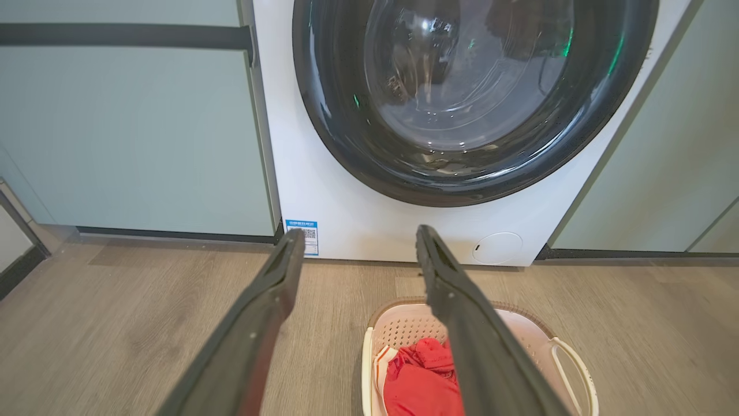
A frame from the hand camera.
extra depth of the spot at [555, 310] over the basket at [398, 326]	171 millimetres
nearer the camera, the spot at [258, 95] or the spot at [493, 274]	the spot at [258, 95]
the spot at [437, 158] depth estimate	488 millimetres
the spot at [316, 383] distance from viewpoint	484 millimetres
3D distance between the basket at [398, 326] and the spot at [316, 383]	178 millimetres
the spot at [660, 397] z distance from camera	496 millimetres
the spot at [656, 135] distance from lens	500 millimetres
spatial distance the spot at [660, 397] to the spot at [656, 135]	497 millimetres
